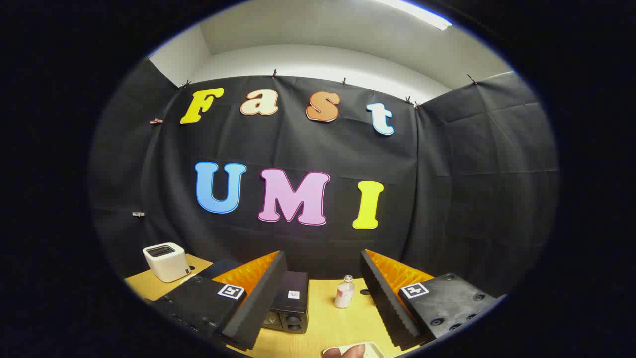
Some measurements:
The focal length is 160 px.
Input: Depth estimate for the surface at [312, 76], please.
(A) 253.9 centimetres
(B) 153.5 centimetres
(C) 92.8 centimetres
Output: C
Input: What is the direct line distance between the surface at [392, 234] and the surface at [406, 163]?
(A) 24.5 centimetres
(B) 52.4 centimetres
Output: B
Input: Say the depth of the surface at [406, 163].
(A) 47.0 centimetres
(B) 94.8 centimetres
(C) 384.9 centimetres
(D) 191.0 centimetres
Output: B
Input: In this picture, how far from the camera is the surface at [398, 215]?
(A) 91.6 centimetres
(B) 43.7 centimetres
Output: A
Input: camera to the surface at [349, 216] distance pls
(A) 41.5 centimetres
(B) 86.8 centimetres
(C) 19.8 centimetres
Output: B
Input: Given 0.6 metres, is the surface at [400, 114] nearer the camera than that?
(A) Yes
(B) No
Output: B
